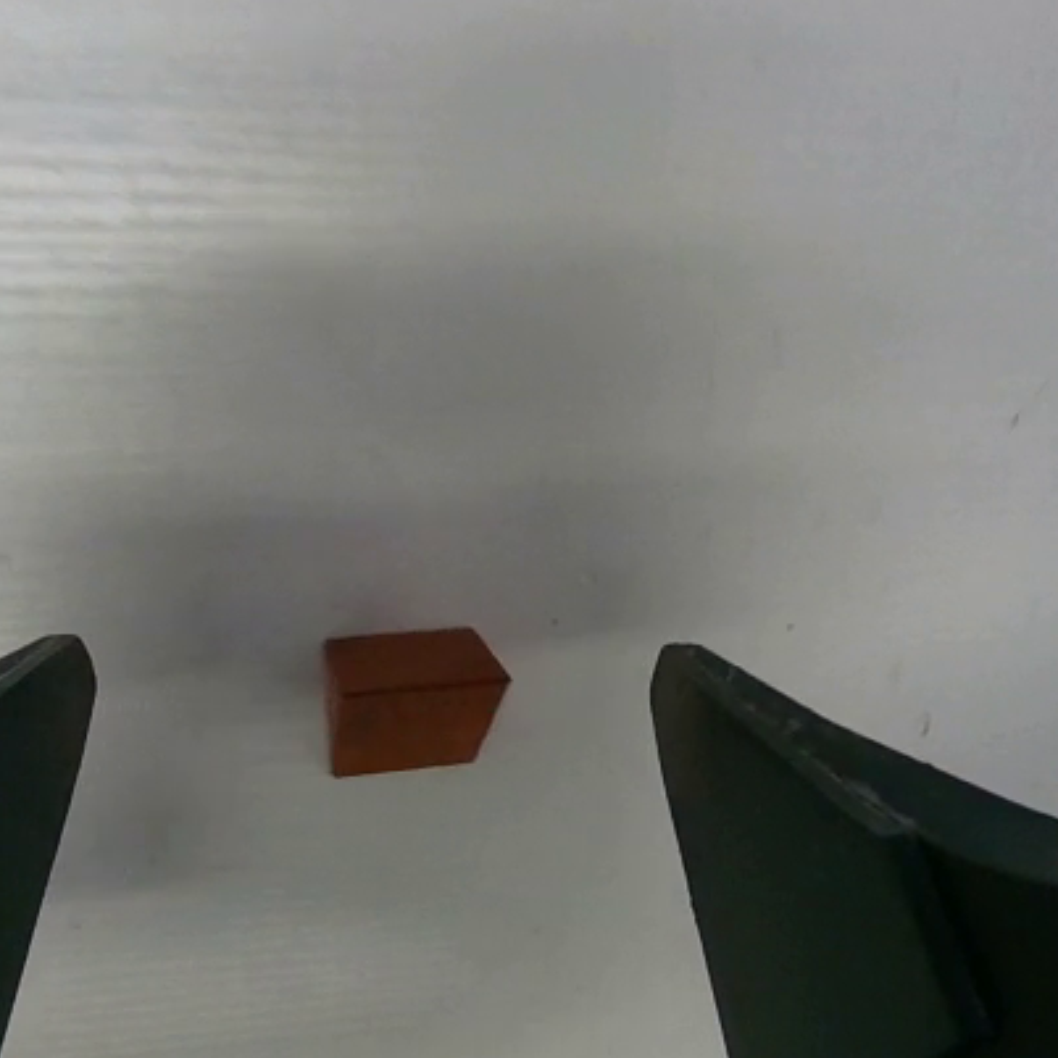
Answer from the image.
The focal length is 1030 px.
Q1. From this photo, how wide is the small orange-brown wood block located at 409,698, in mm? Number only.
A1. 31

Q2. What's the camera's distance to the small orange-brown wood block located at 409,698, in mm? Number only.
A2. 179

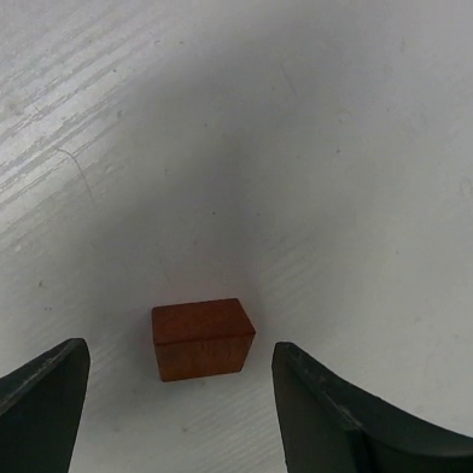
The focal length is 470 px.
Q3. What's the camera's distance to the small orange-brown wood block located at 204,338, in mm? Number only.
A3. 144

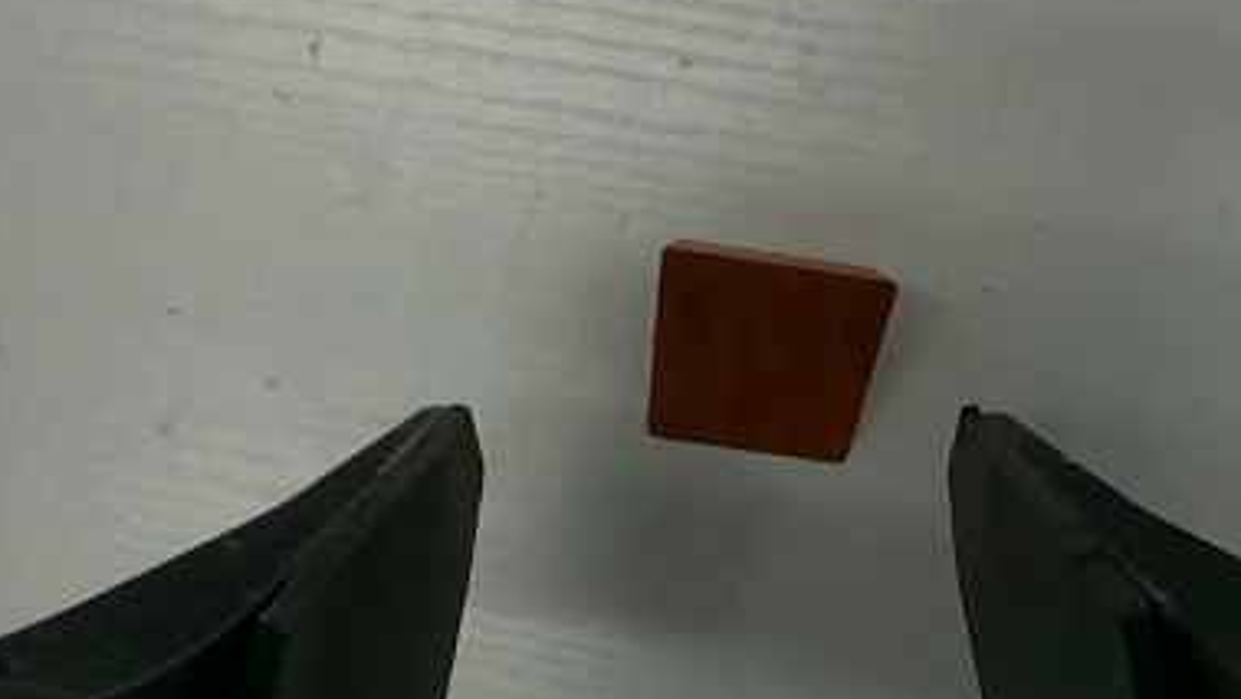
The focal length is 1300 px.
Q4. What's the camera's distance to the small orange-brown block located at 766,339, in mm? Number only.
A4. 176

